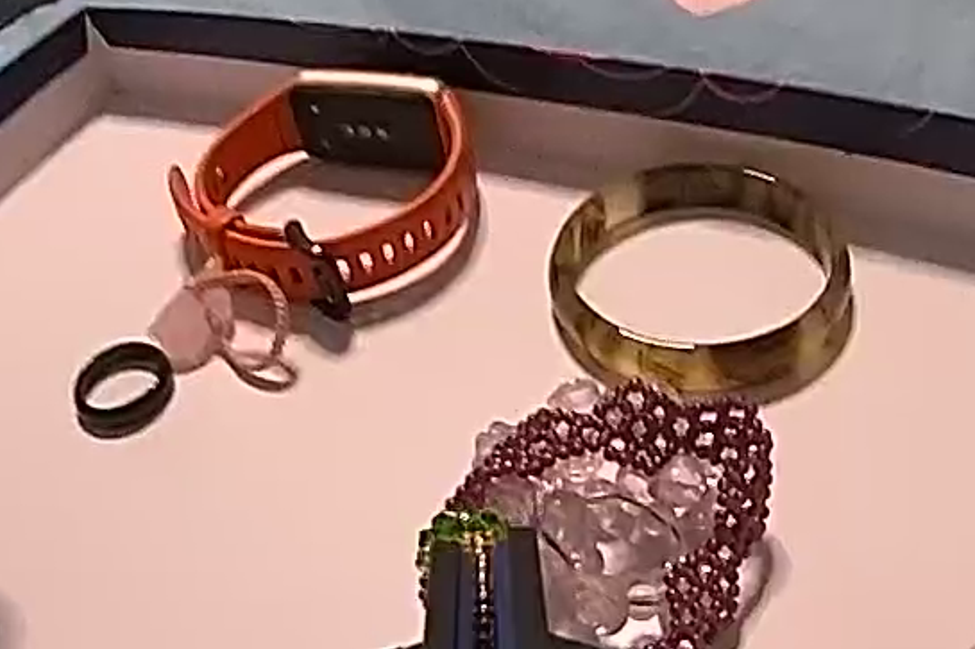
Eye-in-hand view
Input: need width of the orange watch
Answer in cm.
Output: 6.6 centimetres
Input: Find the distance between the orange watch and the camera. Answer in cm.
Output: 26.7 centimetres
